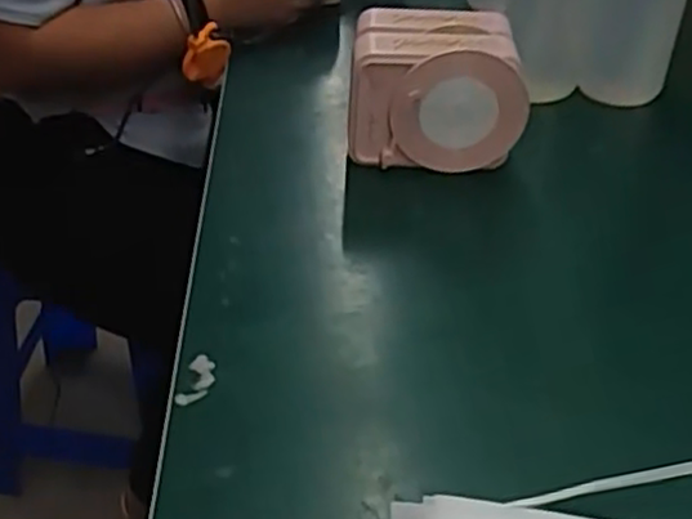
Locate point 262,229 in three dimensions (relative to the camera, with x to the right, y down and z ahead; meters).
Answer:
(-0.061, -0.022, 0.615)

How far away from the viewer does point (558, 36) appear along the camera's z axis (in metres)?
0.784

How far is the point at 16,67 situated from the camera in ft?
2.817

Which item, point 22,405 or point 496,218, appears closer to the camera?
point 496,218

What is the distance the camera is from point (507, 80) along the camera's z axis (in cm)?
64.7

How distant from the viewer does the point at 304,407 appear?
47.7 cm

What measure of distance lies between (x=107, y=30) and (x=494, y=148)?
17.36 inches

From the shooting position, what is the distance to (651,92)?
80.4cm

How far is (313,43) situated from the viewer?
90.6 cm

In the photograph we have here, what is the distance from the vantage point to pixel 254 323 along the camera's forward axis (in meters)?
0.536

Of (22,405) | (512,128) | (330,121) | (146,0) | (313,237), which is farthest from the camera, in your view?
(22,405)

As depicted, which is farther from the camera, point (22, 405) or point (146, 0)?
point (22, 405)

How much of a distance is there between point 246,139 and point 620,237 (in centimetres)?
31.3

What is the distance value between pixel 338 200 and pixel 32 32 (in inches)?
15.48

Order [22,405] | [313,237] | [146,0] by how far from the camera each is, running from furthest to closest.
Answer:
[22,405], [146,0], [313,237]

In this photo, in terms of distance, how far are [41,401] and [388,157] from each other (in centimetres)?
83.2

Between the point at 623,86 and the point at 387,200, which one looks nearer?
the point at 387,200

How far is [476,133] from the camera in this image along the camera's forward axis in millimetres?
675

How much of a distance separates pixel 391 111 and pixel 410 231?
0.317ft

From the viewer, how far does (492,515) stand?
419 millimetres

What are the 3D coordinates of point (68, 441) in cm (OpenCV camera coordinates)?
(-40.7, 26.7, 121.8)

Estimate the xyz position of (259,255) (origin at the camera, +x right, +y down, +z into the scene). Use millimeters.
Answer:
(-61, -3, 596)

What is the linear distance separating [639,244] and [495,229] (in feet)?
0.378
